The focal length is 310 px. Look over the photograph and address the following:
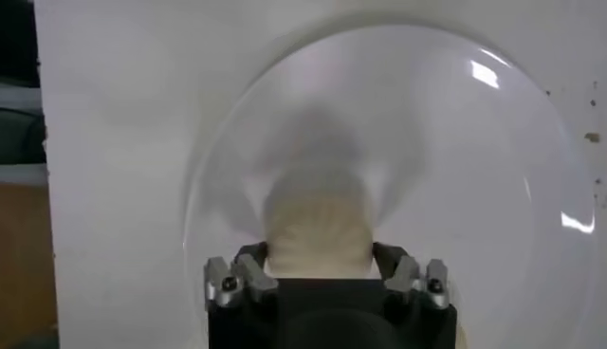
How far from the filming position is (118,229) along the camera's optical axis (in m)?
0.228

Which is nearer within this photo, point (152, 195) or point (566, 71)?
point (152, 195)

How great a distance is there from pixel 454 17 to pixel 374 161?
5.26 inches

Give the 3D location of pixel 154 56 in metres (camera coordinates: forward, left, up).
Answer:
(0.225, 0.112, 0.087)

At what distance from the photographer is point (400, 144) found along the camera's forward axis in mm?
243

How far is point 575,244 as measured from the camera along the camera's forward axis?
0.834 ft

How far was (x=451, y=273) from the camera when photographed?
25.4 centimetres

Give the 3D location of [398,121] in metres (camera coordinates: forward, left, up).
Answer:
(0.241, -0.071, 0.042)

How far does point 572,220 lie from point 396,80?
0.186 meters

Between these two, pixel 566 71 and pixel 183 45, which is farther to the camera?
pixel 566 71

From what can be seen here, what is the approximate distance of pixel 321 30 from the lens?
0.237m

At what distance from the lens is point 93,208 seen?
0.740ft

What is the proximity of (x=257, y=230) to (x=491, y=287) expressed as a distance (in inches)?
7.88

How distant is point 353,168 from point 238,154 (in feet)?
0.287

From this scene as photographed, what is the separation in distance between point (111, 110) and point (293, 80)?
13.4 cm

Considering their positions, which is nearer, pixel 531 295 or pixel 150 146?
pixel 150 146

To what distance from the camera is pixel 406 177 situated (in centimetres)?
24.6

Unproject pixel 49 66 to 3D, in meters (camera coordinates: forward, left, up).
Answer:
(0.219, 0.183, 0.078)

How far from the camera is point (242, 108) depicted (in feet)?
0.720

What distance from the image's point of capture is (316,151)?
236mm

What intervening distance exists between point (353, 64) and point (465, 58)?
0.083 m
